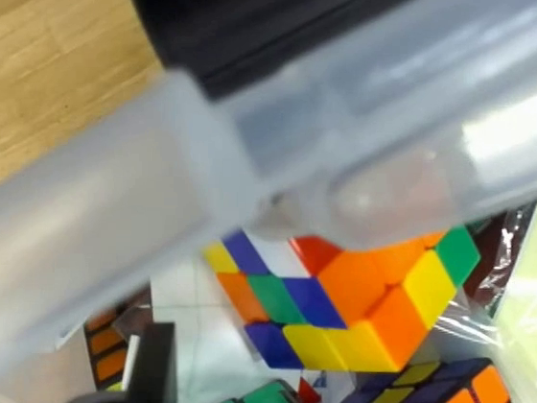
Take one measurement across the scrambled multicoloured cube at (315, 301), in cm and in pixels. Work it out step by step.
Actual size ≈ 6.7 cm
Opposite edges: (232, 303), (450, 299)
Size in pixels = √((450 − 232)² + (303 − 299)²) = 218 px
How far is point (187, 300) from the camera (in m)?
0.230
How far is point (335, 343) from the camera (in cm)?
20.4
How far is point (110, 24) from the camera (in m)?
0.326
